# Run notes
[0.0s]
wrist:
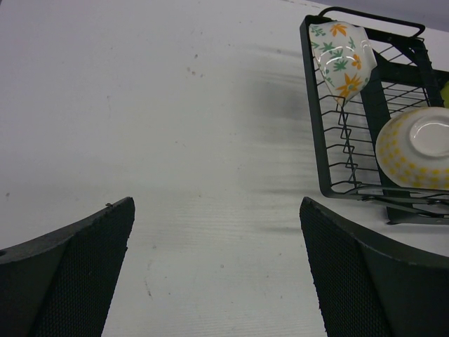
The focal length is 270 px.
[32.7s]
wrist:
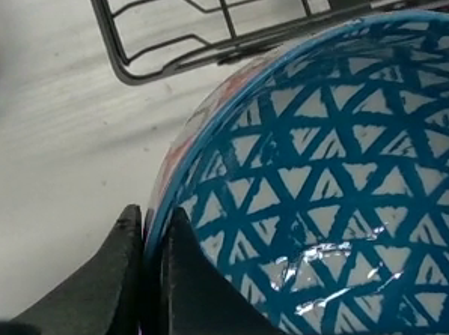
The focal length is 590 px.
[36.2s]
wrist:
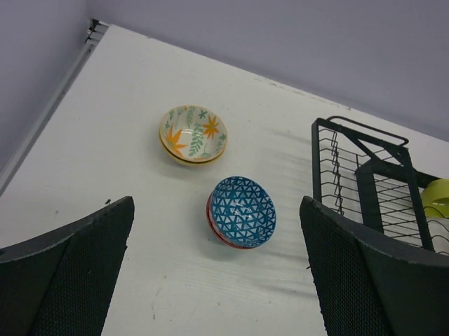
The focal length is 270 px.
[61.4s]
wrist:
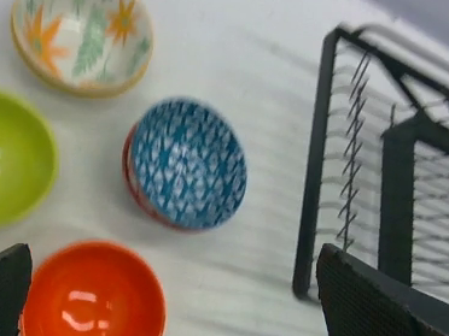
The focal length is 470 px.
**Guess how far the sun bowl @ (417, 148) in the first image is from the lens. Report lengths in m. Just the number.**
0.327

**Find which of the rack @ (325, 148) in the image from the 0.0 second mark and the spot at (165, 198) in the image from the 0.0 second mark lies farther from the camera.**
spot at (165, 198) in the image from the 0.0 second mark

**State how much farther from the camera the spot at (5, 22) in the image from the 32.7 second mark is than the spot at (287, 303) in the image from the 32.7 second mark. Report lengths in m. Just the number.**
0.187

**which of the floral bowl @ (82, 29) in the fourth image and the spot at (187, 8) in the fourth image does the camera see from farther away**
spot at (187, 8) in the fourth image

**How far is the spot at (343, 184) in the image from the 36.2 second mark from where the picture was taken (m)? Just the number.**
0.610

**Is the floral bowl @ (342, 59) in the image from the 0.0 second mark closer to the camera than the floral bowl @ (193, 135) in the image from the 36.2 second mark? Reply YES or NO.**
YES

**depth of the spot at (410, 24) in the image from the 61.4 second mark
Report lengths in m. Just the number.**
0.741

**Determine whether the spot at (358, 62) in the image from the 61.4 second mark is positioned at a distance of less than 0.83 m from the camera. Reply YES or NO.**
YES

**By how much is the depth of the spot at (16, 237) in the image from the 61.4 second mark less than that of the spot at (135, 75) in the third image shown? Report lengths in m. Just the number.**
0.207

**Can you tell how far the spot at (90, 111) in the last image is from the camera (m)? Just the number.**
0.452

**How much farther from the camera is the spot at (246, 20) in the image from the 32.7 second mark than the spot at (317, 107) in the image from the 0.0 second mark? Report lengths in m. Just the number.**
0.085

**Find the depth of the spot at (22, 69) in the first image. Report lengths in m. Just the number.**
0.395

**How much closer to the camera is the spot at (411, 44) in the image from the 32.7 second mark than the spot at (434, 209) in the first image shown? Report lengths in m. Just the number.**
0.242

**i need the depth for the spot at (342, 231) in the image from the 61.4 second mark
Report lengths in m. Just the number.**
0.547

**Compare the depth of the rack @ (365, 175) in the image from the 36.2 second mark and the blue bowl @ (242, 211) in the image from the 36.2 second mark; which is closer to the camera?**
blue bowl

